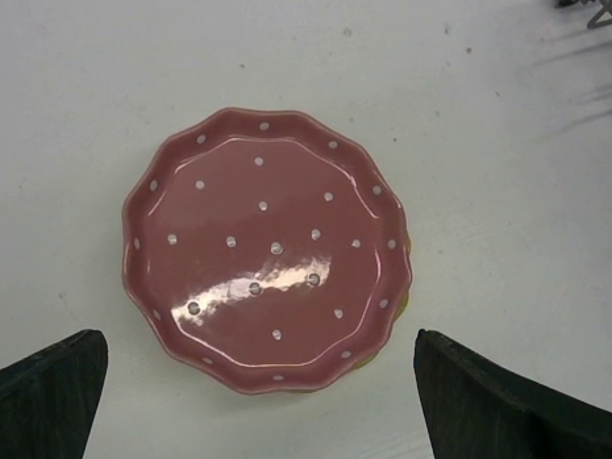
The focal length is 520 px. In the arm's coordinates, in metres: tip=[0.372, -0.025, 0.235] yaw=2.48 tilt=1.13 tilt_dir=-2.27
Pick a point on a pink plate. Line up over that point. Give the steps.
Pink plate: at (265, 246)
Going straight down, the gripper lands at: (249, 379)
Error right in the picture ~ 0.010 m
Error up in the picture ~ 0.088 m
Picture right, in the arm's axes = (cos(yaw), sin(yaw)) = (cos(2.48), sin(2.48)) = (-0.789, 0.614)
Picture up, in the arm's axes = (-sin(yaw), cos(yaw)) = (-0.614, -0.789)
Move = error right * picture right + error up * picture up = 0.010 * (-0.789, 0.614) + 0.088 * (-0.614, -0.789) = (-0.062, -0.063) m
New position = tip + move = (0.372, -0.025) + (-0.062, -0.063) = (0.310, -0.088) m
Distance to move = sqrt((-0.062)**2 + (-0.063)**2) = 0.088 m
Lined up before the move (within 0.02 m)? 0.088 >= 0.02, so no
